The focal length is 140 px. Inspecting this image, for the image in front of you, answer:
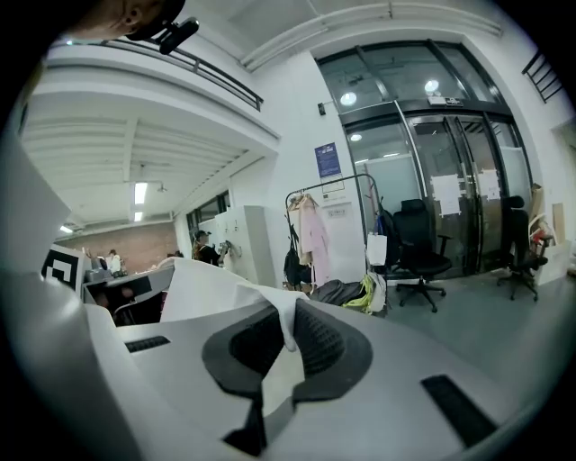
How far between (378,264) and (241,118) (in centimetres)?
226.2

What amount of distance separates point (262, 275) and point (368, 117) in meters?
3.005

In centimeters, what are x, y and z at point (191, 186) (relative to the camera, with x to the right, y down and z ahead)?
(-270.0, -122.9, 305.1)

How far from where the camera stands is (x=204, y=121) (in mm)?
1017

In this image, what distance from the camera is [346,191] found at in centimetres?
164.3

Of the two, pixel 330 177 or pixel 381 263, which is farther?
pixel 330 177

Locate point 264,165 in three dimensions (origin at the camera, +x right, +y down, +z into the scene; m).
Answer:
(-0.499, -1.198, 2.241)

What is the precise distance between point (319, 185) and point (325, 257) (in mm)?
849

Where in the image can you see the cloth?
[200,291]

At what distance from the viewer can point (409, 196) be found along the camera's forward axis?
153.2 cm

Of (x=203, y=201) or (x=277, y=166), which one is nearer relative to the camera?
(x=277, y=166)

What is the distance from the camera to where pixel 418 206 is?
1.318 metres

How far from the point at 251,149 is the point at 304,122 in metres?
0.917

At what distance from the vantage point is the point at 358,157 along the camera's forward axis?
5.962ft

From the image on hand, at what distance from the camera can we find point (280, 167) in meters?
2.082

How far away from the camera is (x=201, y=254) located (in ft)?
6.058

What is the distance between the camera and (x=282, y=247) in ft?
7.536
